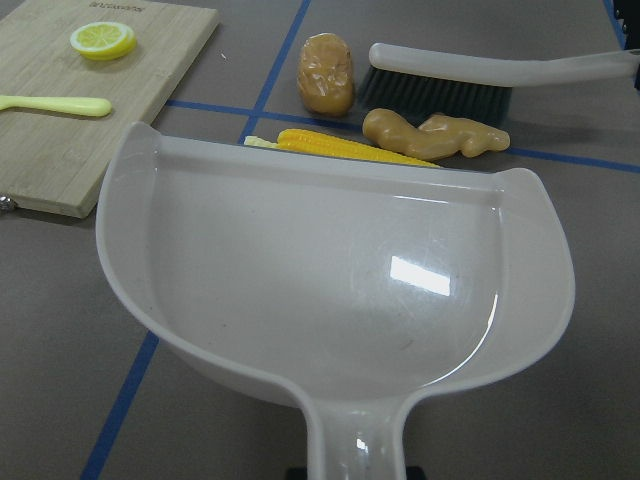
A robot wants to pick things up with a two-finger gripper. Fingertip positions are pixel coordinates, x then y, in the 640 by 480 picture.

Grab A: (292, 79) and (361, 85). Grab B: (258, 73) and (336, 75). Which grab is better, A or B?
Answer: A

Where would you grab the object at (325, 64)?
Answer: [[287, 80], [364, 80]]

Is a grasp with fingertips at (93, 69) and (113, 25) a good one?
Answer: Yes

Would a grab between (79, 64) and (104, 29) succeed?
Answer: Yes

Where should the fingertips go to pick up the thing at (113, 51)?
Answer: [[65, 55], [145, 37]]

